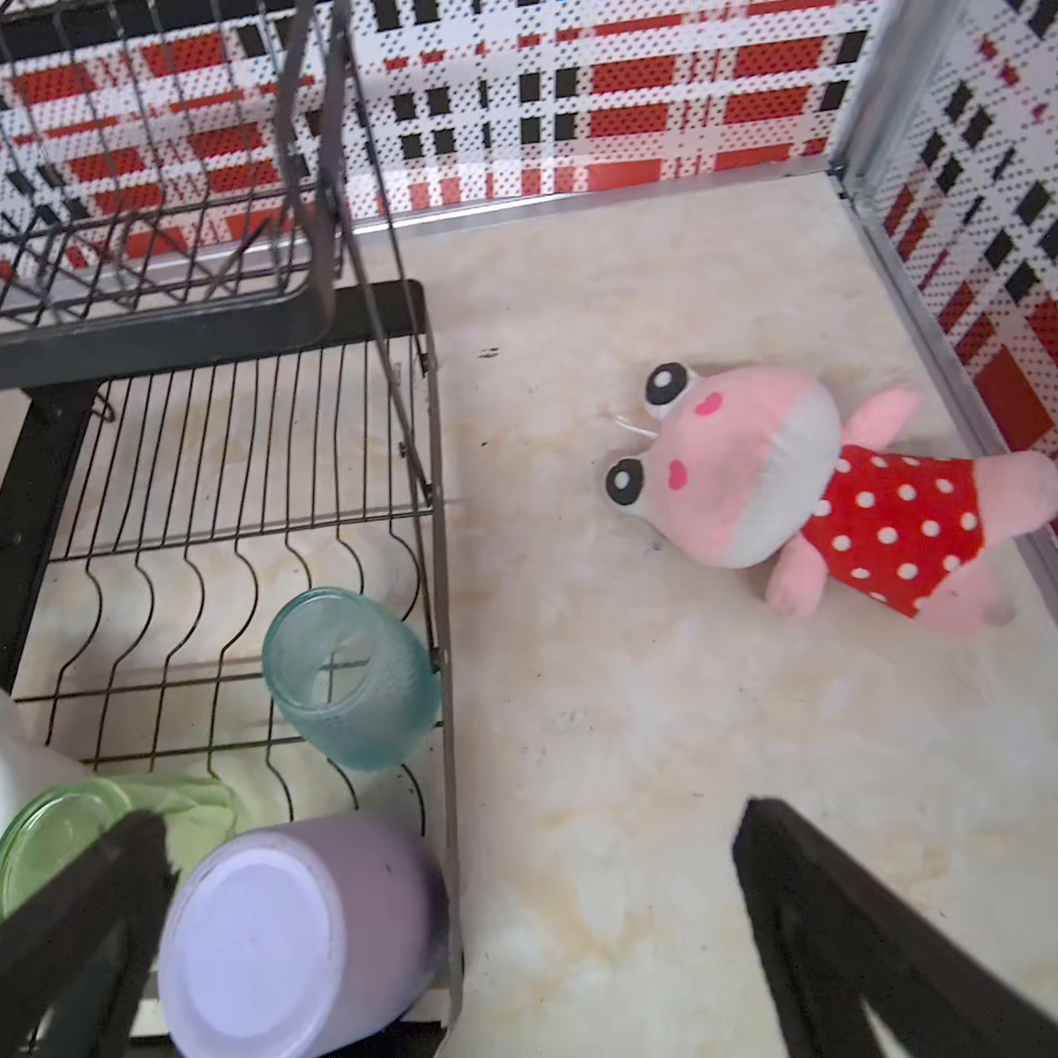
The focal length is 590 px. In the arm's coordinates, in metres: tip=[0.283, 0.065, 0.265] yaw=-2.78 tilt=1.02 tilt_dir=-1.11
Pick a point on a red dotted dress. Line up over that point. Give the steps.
Red dotted dress: at (904, 526)
Where the gripper would land: (523, 893)
Error right in the picture ≈ 0.208 m
Error up in the picture ≈ 0.153 m
Picture right, in the arm's axes = (cos(yaw), sin(yaw)) = (cos(-2.78), sin(-2.78)) = (-0.935, -0.354)
Picture up, in the arm's axes = (-sin(yaw), cos(yaw)) = (0.354, -0.935)
Move = error right × picture right + error up × picture up = 0.208 × (-0.935, -0.354) + 0.153 × (0.354, -0.935) = (-0.140, -0.217) m
New position = tip + move = (0.283, 0.065) + (-0.140, -0.217) = (0.143, -0.152) m
Distance to move = √((-0.140)² + (-0.217)²) = 0.258 m
Lined up before the move (within 0.02 m)? 0.258 ≥ 0.02, so no
